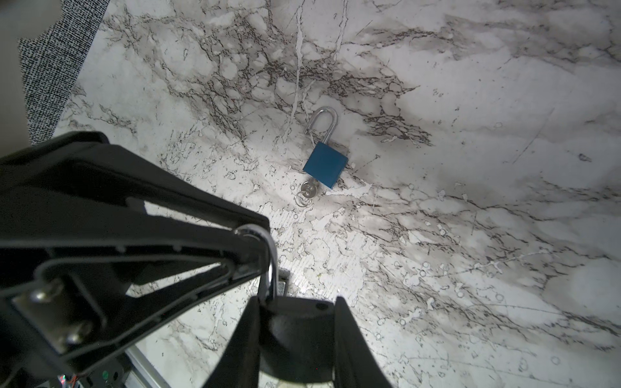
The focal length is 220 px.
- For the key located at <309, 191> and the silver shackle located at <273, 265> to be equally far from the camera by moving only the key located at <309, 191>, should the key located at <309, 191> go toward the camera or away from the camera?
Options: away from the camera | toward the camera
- toward the camera
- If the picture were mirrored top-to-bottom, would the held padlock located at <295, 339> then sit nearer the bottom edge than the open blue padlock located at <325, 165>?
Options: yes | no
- no
